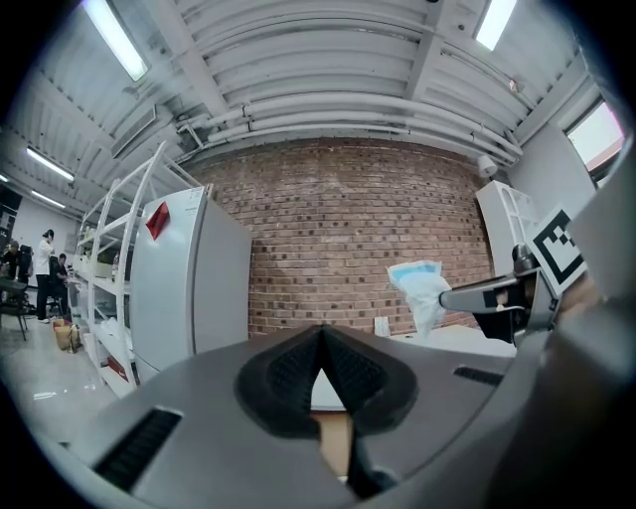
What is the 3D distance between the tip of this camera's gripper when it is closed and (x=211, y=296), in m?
0.717

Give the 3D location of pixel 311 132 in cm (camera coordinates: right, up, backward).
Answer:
(-6.7, 123.3, -126.8)

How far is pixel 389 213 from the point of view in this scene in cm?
109.2

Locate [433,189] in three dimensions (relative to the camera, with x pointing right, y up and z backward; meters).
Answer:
(1.071, 0.605, -1.122)

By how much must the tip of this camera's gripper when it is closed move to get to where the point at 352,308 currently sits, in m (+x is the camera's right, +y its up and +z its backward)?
(0.223, -0.315, -0.861)

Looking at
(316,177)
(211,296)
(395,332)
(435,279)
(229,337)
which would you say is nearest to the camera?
(435,279)

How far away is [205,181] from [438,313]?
1.954 meters

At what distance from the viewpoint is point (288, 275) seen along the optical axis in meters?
1.038

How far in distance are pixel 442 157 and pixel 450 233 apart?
947mm

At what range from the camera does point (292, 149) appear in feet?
4.183

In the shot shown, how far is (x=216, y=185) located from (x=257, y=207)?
60.1 centimetres

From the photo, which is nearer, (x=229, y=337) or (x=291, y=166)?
(x=229, y=337)

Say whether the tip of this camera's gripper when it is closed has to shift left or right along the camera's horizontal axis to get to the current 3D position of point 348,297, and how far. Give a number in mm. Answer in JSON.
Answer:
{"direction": "right", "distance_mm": 197}

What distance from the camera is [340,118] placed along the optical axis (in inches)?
40.81

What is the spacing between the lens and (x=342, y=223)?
3.592 feet

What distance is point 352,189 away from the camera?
1.149 meters

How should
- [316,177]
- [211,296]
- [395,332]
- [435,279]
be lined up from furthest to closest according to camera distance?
1. [316,177]
2. [395,332]
3. [211,296]
4. [435,279]

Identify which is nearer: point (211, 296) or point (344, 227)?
point (211, 296)

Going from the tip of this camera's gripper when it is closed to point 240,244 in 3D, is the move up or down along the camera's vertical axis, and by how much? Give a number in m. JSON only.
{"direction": "up", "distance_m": 0.119}

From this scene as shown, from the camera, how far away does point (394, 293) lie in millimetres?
973

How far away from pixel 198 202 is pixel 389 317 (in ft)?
4.173

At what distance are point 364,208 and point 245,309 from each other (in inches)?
44.42

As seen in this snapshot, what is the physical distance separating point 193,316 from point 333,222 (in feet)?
3.303

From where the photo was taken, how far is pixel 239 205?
117.5 centimetres

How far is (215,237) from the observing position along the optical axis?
641 mm

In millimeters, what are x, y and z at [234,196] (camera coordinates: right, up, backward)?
(-759, 526, -1199)

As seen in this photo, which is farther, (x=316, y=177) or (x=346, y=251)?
(x=316, y=177)
